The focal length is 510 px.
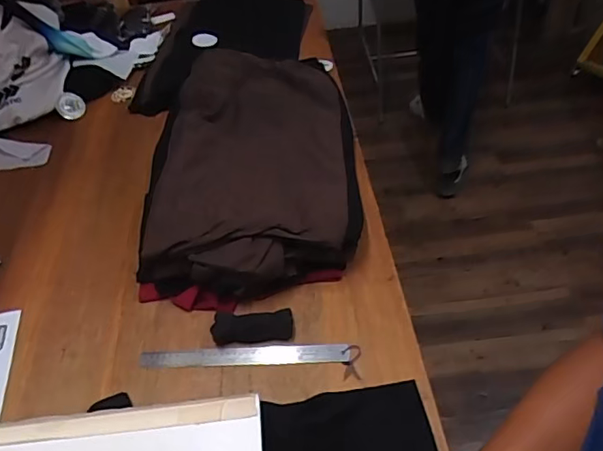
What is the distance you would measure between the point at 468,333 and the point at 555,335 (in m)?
0.27

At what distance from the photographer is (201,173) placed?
2.945ft

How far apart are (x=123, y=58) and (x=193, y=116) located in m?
0.43

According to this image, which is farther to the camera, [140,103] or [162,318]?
[140,103]

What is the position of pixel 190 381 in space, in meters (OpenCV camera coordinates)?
(-0.168, 0.237, 0.771)

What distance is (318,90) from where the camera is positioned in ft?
3.53

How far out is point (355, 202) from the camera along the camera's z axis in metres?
0.97

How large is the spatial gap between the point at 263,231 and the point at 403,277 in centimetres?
109.1

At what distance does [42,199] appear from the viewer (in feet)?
3.41

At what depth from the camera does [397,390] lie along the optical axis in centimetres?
73.1

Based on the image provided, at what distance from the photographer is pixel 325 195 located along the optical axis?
3.011 feet

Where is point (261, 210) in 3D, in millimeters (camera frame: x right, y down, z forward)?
(-64, -24, 815)

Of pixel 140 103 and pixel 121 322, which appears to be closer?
pixel 121 322

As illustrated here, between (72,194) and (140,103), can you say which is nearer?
(72,194)

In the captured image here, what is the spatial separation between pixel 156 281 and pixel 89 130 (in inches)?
20.37

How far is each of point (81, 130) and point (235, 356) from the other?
0.70 m

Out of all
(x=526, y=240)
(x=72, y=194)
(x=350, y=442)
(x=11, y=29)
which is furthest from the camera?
(x=526, y=240)

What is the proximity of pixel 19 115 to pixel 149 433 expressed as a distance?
0.92 meters

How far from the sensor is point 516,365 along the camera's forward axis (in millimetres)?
1578

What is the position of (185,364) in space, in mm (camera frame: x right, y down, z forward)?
(-179, 215, 783)

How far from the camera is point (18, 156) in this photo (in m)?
1.14

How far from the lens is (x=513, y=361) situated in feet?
5.21

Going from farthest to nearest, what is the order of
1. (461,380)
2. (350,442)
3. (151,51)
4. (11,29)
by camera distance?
1. (461,380)
2. (151,51)
3. (11,29)
4. (350,442)
